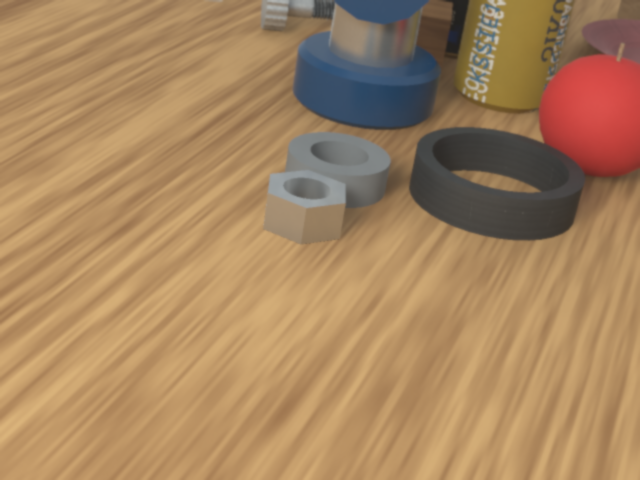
Euclidean the nut at pixel column 302, row 213–the bolt at pixel column 293, row 8	325mm.
camera depth of the bolt at pixel column 293, row 8	848mm.
the point at column 150, row 228/the point at column 583, row 11 closer to camera	The point at column 150, row 228.
the point at column 150, row 228 → the point at column 606, row 34 length	509mm.
